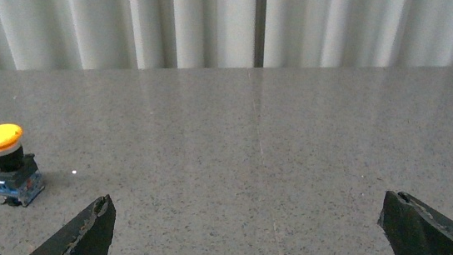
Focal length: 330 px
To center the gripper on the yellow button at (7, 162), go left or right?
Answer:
left
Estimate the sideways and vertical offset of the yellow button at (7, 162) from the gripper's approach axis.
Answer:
left by 8.0 inches, down by 4.5 inches
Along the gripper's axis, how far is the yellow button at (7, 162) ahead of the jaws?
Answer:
7.1 inches
